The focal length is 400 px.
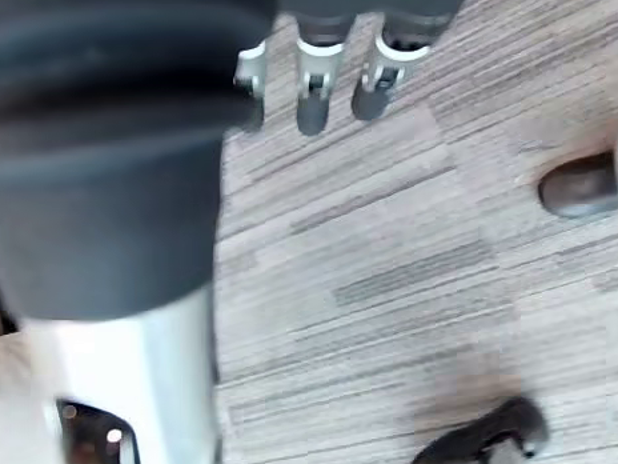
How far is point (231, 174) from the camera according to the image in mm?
566

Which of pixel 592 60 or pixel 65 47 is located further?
pixel 592 60

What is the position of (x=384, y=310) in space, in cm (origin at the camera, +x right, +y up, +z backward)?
(9.6, -10.2, -54.9)

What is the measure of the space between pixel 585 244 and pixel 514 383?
185 millimetres

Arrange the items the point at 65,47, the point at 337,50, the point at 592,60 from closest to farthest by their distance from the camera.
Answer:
the point at 65,47, the point at 337,50, the point at 592,60

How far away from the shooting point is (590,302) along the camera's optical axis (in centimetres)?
51.9

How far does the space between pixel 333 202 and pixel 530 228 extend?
234 millimetres

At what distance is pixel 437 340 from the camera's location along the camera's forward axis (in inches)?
21.40

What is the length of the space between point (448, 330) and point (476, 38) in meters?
0.361

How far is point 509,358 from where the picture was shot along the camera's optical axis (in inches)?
21.02

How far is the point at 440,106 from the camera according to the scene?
0.522 m

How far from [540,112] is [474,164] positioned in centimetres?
9.0

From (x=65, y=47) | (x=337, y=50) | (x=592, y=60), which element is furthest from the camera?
(x=592, y=60)

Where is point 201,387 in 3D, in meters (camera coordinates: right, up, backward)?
(-0.015, -0.021, -0.053)

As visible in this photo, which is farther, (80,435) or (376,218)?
(376,218)

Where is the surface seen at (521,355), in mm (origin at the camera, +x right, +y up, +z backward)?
(254, -149, -532)

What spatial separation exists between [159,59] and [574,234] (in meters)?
0.575

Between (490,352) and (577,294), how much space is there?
0.119 meters

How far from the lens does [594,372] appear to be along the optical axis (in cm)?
52.1

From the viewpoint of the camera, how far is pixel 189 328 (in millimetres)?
50

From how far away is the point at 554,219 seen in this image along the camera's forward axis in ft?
1.699

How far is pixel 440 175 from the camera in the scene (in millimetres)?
528

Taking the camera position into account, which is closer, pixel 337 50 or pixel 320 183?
pixel 337 50
